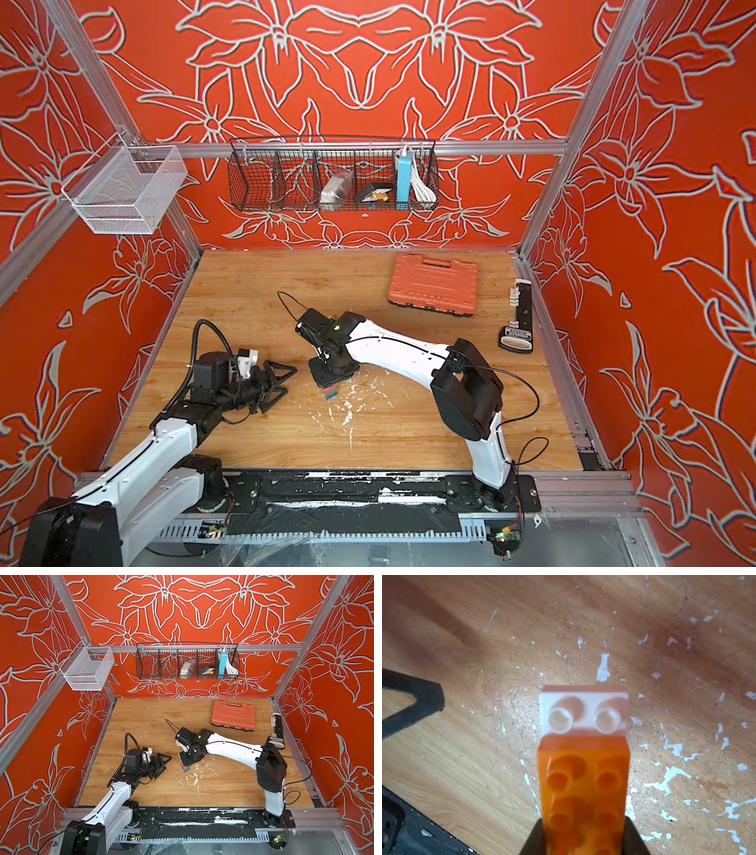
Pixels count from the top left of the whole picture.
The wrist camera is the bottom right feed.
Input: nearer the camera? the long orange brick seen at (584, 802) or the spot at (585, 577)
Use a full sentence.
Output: When the long orange brick seen at (584, 802) and the spot at (585, 577) are compared by distance to the camera, the closer is the long orange brick seen at (584, 802).
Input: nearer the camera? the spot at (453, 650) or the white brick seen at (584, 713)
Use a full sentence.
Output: When the spot at (453, 650) and the white brick seen at (584, 713) are compared by distance to the camera, the closer is the white brick seen at (584, 713).
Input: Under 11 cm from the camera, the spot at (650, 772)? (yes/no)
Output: No
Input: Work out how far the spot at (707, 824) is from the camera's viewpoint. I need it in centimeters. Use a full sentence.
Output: Looking through the camera, the spot at (707, 824) is about 16.1 cm away.
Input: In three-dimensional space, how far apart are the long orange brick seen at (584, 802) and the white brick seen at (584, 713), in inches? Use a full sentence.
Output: The direct distance between the long orange brick seen at (584, 802) and the white brick seen at (584, 713) works out to 1.2 in.
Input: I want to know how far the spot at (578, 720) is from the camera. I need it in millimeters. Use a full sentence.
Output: Relative to the camera, the spot at (578, 720) sits at a depth of 77 mm.
